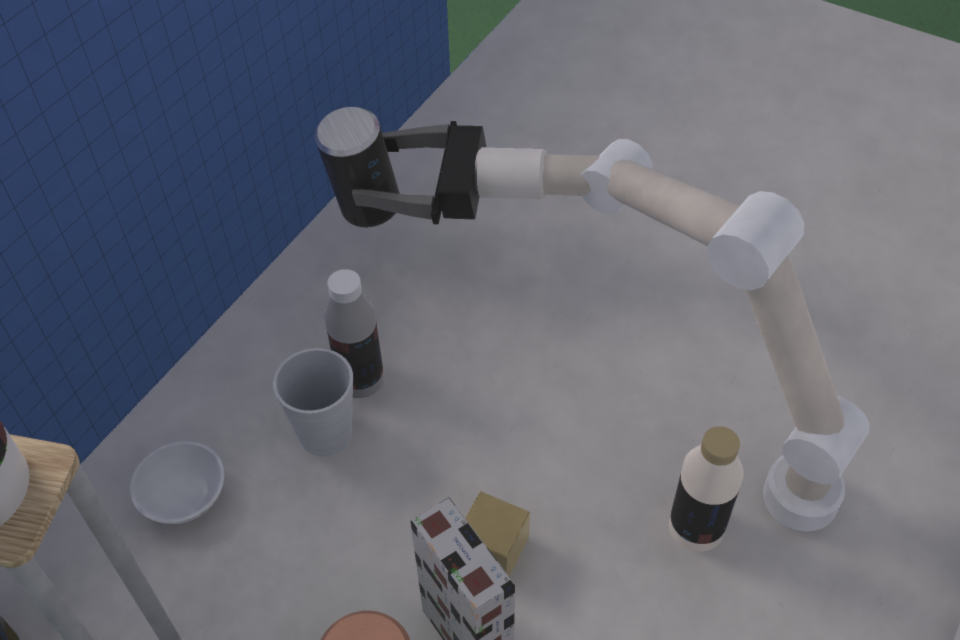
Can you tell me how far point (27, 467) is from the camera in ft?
2.276

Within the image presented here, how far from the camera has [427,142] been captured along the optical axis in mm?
1149

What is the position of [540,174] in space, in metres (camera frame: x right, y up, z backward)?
(0.060, 0.143, -1.078)

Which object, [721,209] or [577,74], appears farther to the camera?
[577,74]

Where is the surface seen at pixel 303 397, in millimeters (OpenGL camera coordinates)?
(-171, -75, -1063)

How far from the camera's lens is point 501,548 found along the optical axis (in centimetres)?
94.6

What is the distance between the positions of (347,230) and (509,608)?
1.831 feet

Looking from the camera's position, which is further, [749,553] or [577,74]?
[577,74]

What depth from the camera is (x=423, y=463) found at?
105.7cm

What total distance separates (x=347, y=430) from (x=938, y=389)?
0.591 m

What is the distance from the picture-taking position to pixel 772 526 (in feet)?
3.311

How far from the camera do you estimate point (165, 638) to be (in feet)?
3.010

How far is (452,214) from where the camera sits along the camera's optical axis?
1105 mm

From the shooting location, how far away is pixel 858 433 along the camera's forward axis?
0.927 meters

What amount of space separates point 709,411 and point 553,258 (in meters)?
0.252

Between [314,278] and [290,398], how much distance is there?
20.2 cm

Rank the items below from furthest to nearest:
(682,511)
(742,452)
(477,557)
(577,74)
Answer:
(577,74) > (742,452) > (682,511) > (477,557)

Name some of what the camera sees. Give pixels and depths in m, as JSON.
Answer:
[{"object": "cup", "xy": [317, 390], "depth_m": 1.067}, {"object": "box", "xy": [461, 578], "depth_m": 0.803}]
